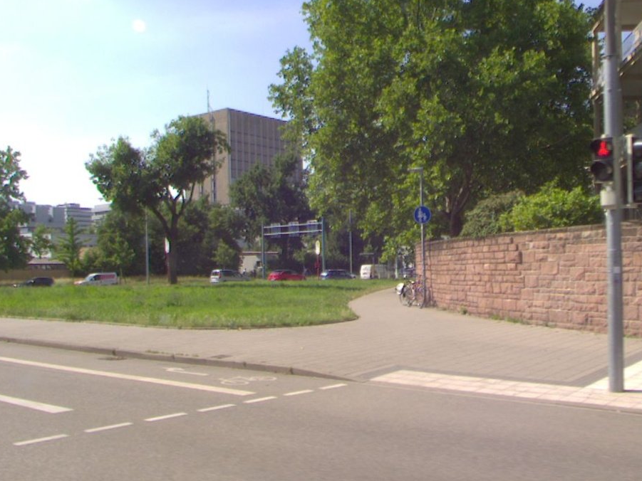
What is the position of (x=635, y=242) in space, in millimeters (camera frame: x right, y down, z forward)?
(6407, 32, 13756)

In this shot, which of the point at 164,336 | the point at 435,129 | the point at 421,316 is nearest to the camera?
the point at 164,336

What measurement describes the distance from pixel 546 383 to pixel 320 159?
23.0 m

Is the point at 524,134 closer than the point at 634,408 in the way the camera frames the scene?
No

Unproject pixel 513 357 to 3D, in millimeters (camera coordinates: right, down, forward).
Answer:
(3364, 1971, 11947)

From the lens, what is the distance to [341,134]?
31.6 metres

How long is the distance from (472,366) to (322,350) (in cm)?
319

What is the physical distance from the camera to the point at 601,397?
27.7 ft

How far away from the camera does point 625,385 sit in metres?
8.72

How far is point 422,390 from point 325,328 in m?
7.91

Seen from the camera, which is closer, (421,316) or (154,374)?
(154,374)

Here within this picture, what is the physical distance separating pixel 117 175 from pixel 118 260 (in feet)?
118

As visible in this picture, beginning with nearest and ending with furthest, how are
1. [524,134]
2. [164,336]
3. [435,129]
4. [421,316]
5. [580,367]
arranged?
[580,367] < [164,336] < [421,316] < [435,129] < [524,134]

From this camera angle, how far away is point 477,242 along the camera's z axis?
1941 cm

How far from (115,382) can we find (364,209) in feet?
93.9

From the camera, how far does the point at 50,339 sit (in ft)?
55.3

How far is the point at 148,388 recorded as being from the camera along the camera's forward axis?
9.85 m

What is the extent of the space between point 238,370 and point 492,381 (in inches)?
170

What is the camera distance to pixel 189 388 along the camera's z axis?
981 cm

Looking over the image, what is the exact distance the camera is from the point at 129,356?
1430 cm

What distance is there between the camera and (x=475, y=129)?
29.1 metres

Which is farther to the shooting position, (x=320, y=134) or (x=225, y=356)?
(x=320, y=134)

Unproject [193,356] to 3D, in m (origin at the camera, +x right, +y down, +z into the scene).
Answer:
(-2.33, 2.07, 13.03)
